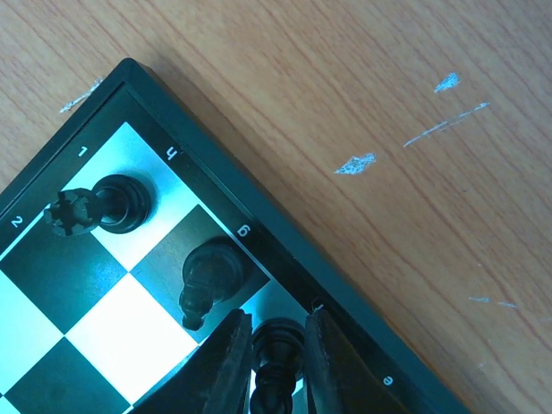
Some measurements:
how far away is the board at <72, 286> from the camera in this shot -> Roughly 11.0 cm.
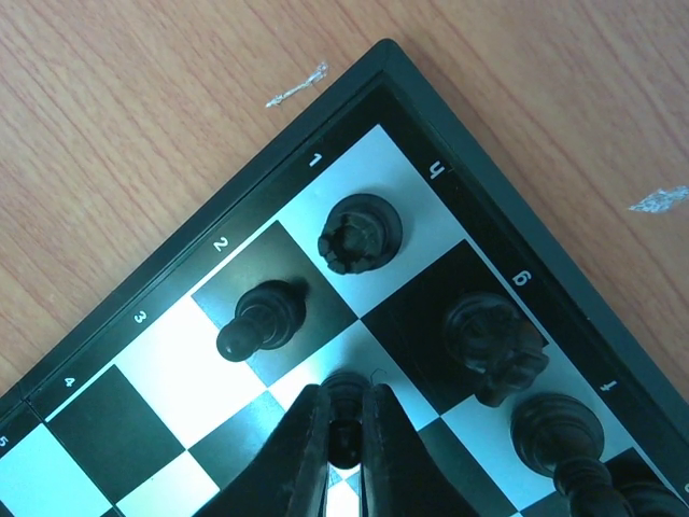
how far away is the small black pawn at <345, 431> from the camera in this shot -> Roughly 8.5 cm.
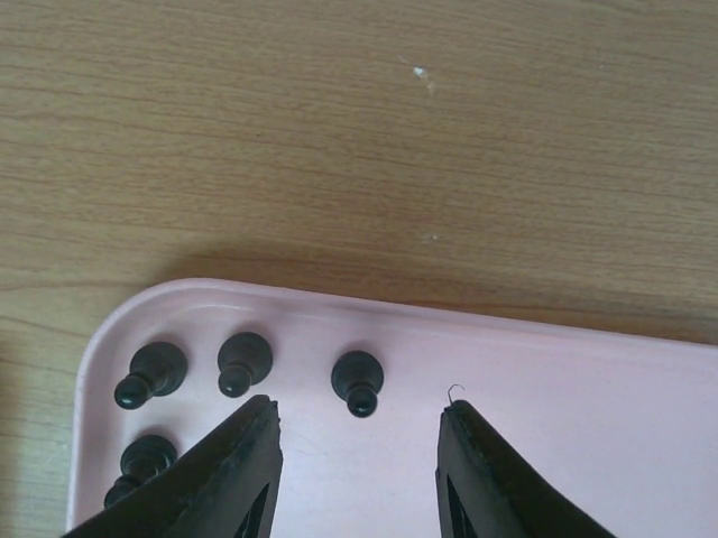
how far away is the spot at <311, 212> from the camera in this shot -> Roughly 12.9 cm.
